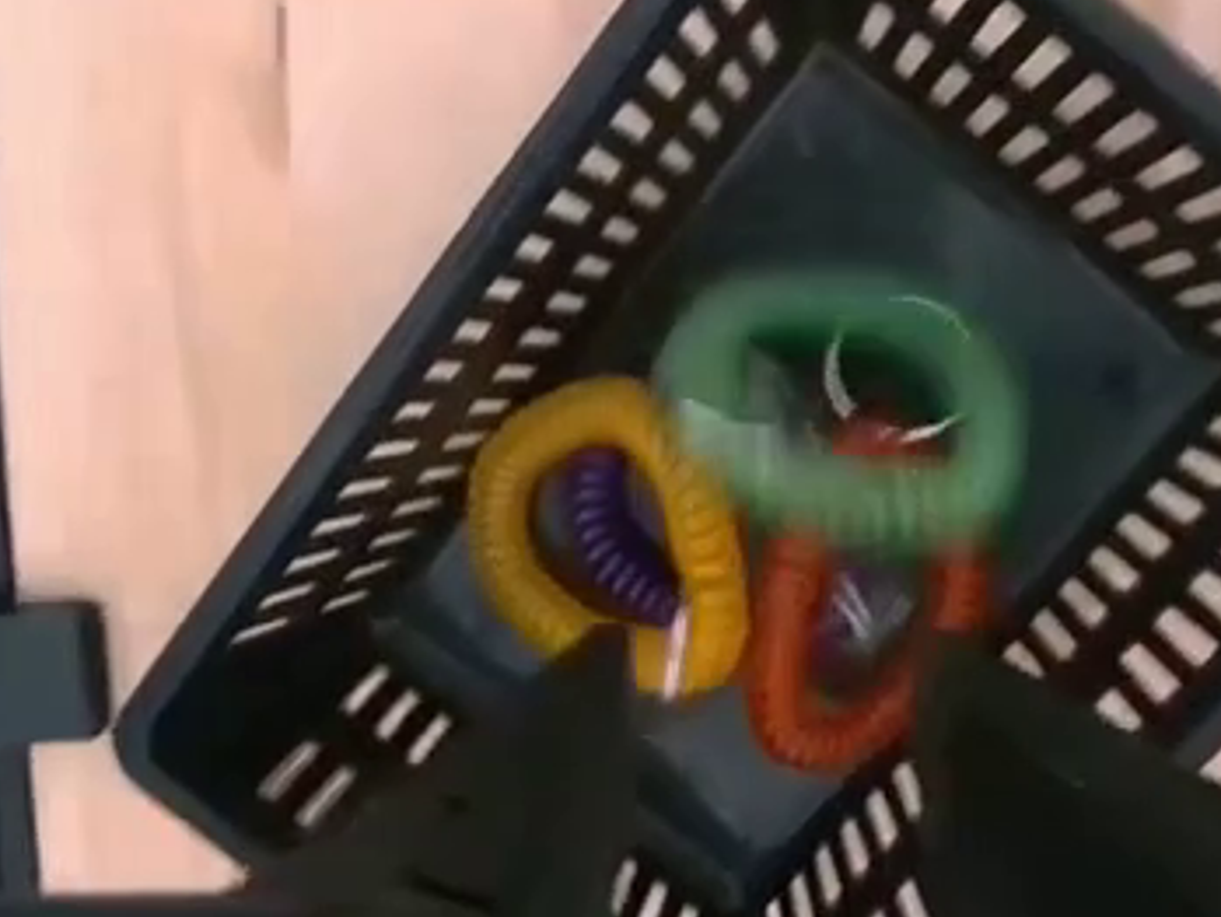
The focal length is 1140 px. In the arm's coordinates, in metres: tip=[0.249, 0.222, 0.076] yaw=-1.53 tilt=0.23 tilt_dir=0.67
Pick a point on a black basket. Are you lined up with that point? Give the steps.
Black basket: pixel (869, 89)
Going straight down, the gripper lands at: (816, 528)
Offset right in the image ≈ 0.007 m
Offset up in the image ≈ 0.066 m
Image right, in the arm's axes = (cos(yaw), sin(yaw)) = (cos(-1.53), sin(-1.53)) = (0.041, -0.999)
Image up, in the arm's axes = (-sin(yaw), cos(yaw)) = (0.999, 0.041)
Move = offset right × image right + offset up × image up = 0.007 × (0.041, -0.999) + 0.066 × (0.999, 0.041) = (0.066, -0.004) m
Target = tip + move = (0.249, 0.222) + (0.066, -0.004) = (0.315, 0.218) m
Length of the move = √(0.066² + (-0.004)²) = 0.066 m
Lined up (within 0.02 m)? 0.066 ≥ 0.02, so no
